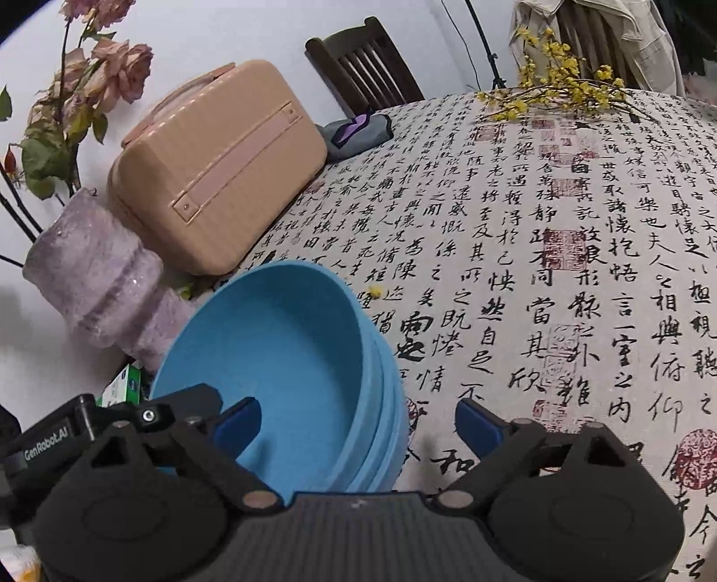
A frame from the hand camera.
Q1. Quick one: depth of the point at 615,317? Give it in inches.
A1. around 7.3 in

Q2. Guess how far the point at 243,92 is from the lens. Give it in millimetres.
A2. around 380 mm

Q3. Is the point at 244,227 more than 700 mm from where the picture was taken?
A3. no

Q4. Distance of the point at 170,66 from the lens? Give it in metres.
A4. around 0.416 m

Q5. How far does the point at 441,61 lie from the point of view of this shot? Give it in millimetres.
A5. around 1269 mm

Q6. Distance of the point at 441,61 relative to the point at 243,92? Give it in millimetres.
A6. around 1453 mm

